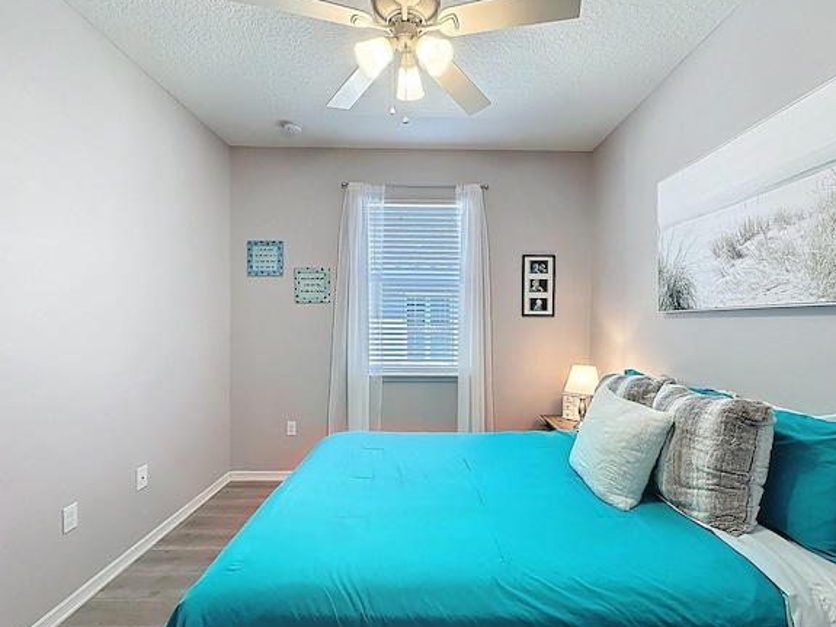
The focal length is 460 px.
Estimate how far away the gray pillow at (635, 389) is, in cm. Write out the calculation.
Opposite edges: (603, 376), (675, 384)
Actual span ~ 34.7 cm
Span in pixels = sqrt((675 - 603)**2 + (384 - 376)**2) = 72 px
Distance from the camera = focal length * actual span / span in pixels = 460 * 34.7 / 72 = 221.7 cm
